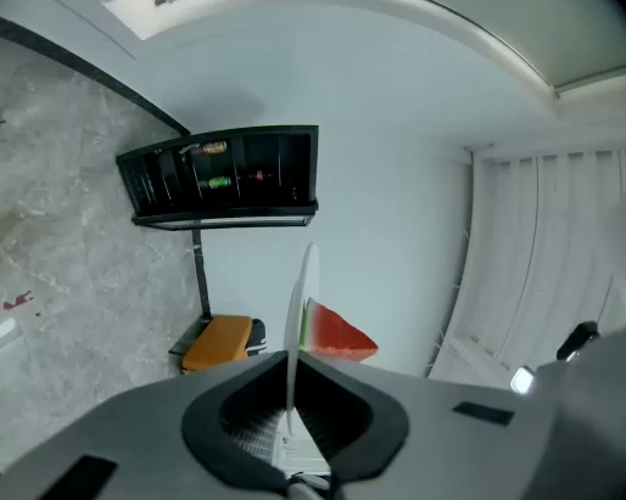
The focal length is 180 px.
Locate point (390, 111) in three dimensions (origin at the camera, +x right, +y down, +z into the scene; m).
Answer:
(0.559, -0.973, 1.105)

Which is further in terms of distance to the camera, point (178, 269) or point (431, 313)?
point (431, 313)

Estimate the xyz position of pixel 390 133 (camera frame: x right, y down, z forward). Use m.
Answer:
(0.650, -0.964, 1.360)

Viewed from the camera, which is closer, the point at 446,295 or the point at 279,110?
the point at 279,110

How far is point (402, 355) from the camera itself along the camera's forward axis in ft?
5.89

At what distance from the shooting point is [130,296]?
0.74 metres

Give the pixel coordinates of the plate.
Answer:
(296, 319)

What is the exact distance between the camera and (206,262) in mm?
1505

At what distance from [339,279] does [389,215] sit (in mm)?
686

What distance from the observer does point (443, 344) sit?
5.753 ft

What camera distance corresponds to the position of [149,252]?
91.9 centimetres

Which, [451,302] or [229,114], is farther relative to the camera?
[451,302]

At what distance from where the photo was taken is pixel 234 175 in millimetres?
958

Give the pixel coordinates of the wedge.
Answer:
[334, 332]

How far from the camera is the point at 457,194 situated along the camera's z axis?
151.5 cm

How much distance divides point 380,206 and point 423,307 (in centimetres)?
110.8

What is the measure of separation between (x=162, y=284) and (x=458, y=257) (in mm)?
2612

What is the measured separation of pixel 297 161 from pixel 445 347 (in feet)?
7.83

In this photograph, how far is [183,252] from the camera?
131.7cm
